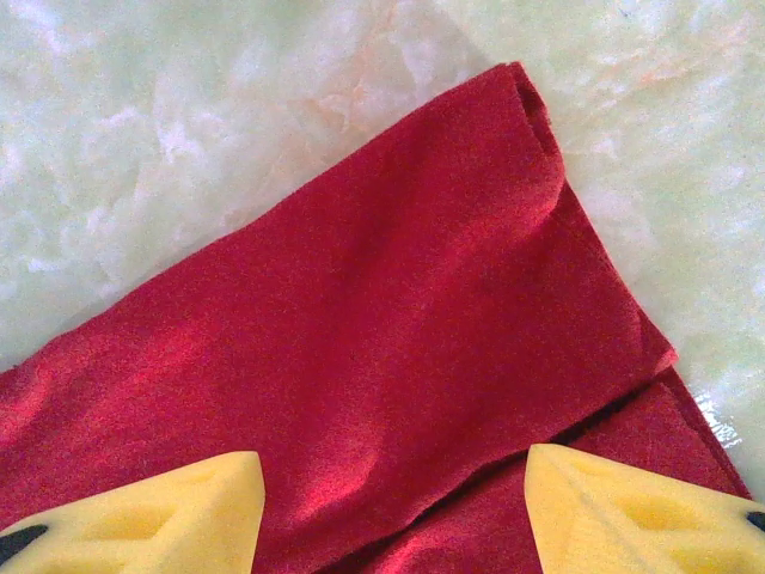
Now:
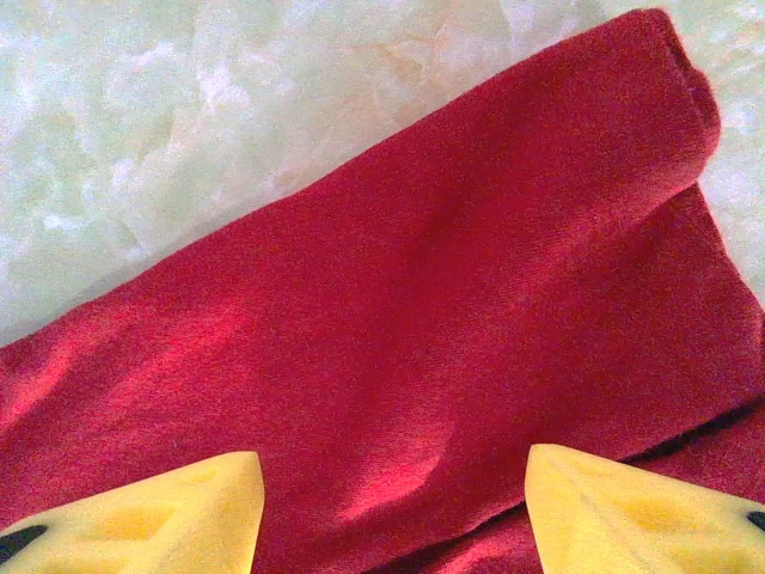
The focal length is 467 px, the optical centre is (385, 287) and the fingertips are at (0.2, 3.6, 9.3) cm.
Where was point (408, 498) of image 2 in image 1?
[352, 496]
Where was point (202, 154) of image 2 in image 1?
[163, 199]
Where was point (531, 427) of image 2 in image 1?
[451, 422]
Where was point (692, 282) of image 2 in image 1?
[580, 286]
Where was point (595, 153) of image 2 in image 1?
[479, 176]
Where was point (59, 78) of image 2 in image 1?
[41, 141]
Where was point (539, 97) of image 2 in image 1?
[433, 135]
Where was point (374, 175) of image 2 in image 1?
[307, 207]
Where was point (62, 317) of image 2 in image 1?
[41, 350]
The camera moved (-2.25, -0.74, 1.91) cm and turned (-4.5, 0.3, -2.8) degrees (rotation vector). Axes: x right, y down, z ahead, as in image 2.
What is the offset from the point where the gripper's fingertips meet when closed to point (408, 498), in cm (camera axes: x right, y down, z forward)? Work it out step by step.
Match in image 1: (352, 496)
Lens distortion: small
Without the rotation = (352, 496) rotated by (4.5, -0.3, 2.8) degrees = (342, 452)
Shift in x = 342 − 408 = -66 px
Pixels from centre = 342 − 385 = -43 px
Depth = (focal length × move right − pixels from centre × move ahead) / shift = (467 × (-2.25) − (-43) × 1.91) / (-66) = (-1050.75 − (-82.13)) / (-66) = -968.62 / (-66) = 14.7 cm
Right of the camera = (x − centre x) × depth / focal length = (408 − 385) × 14.7 / 467 = 0.7 cm
Down from the camera = (y − centre y) × depth / focal length = (498 − 287) × 14.7 / 467 = 6.6 cm
Offset = (right, down, depth) − fingertips = (0.7, 6.6, 14.7) − (0.2, 3.6, 9.3) = (0.5, 3.0, 5.4) cm
Between the fingers? no
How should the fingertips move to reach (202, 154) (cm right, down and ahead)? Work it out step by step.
Match in image 1: (163, 199)
Lens distortion: small
Without the rotation = (163, 199) rotated by (4.5, -0.3, 2.8) degrees = (161, 149)
Shift in x = 161 − 202 = -41 px
Pixels from centre = 161 − 385 = -224 px
Depth = (focal length × move right − pixels from centre × move ahead) / shift = (467 × (-2.25) − (-224) × 1.91) / (-41) = (-1050.75 − (-427.84)) / (-41) = -622.91 / (-41) = 15.2 cm
Right of the camera = (x − centre x) × depth / focal length = (202 − 385) × 15.2 / 467 = -6.0 cm
Down from the camera = (y − centre y) × depth / focal length = (154 − 287) × 15.2 / 467 = -4.3 cm
Offset = (right, down, depth) − fingertips = (-6.0, -4.3, 15.2) − (0.2, 3.6, 9.3) = (-6.2, -7.9, 5.9) cm
Between the fingers? no
